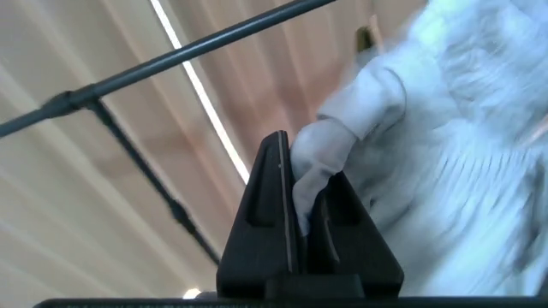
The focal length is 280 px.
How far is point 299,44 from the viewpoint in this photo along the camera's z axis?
0.73 m

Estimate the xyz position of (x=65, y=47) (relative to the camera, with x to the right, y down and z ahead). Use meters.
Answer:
(-0.483, -0.247, 0.663)

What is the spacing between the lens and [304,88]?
0.81m

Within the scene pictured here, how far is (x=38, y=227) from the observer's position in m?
0.96

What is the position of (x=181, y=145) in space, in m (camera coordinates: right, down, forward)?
(-0.273, -0.020, 0.876)

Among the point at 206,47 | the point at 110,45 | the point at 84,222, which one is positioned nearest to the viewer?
the point at 206,47

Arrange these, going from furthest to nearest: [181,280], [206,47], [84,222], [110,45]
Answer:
1. [181,280]
2. [84,222]
3. [110,45]
4. [206,47]

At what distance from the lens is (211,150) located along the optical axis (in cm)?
87.3

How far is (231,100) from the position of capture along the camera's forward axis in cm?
77.9

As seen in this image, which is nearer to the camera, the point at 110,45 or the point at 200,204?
the point at 110,45

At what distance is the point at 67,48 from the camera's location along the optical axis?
2.181ft

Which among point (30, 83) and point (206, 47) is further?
point (30, 83)

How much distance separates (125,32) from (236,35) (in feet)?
1.34

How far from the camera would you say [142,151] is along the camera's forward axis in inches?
32.71

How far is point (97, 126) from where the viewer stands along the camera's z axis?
30.87 inches

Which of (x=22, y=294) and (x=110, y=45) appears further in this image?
(x=22, y=294)

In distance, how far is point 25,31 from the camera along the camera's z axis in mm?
637

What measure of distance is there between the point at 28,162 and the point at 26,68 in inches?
11.69

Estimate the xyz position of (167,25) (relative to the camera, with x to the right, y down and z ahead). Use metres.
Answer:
(-0.239, -0.296, 0.657)

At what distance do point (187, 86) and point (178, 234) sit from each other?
24.27 inches

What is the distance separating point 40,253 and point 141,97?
0.77 metres

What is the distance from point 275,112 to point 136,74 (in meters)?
0.45

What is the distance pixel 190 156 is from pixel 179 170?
0.06 metres
